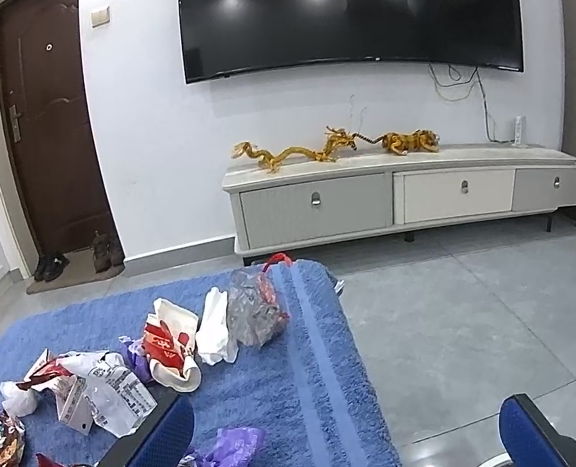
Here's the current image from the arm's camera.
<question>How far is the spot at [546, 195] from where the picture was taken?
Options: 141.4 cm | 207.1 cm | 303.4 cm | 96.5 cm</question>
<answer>141.4 cm</answer>
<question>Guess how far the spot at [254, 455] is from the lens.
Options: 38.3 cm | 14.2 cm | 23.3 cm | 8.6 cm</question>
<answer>23.3 cm</answer>
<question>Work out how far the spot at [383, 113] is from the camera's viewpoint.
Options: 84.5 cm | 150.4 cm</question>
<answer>150.4 cm</answer>
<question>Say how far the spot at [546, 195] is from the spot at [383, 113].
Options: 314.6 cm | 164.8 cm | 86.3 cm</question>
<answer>86.3 cm</answer>
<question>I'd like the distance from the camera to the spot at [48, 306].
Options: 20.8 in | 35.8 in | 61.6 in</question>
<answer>61.6 in</answer>
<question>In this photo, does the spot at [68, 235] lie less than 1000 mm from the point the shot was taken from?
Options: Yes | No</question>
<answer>No</answer>
